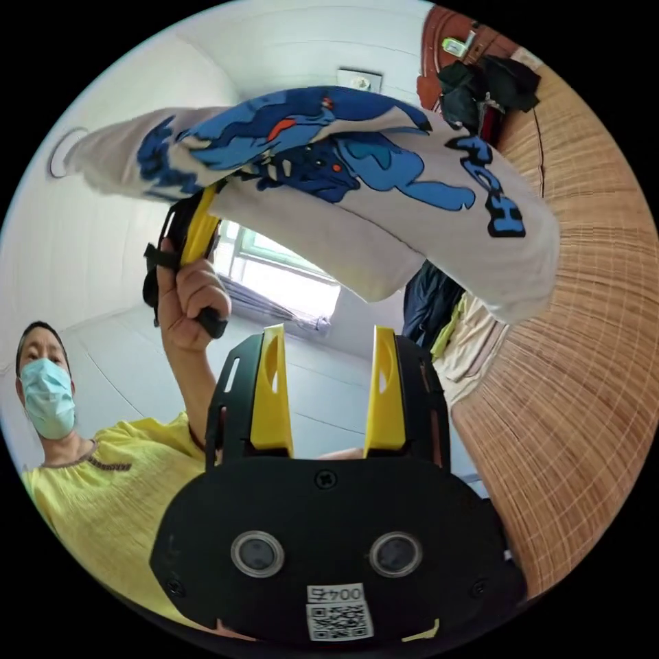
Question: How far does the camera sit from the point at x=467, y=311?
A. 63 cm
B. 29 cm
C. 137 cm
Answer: A. 63 cm

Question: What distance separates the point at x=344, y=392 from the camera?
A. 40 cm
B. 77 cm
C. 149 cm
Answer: C. 149 cm

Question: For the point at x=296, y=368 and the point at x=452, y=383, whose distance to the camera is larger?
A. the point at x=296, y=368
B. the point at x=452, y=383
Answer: A. the point at x=296, y=368

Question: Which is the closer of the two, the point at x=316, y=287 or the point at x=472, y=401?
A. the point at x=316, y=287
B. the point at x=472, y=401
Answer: B. the point at x=472, y=401

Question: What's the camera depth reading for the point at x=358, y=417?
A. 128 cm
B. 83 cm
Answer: A. 128 cm

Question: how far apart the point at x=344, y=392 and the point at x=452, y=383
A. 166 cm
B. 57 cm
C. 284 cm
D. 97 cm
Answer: D. 97 cm

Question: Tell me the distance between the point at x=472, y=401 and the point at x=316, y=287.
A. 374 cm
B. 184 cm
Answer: B. 184 cm

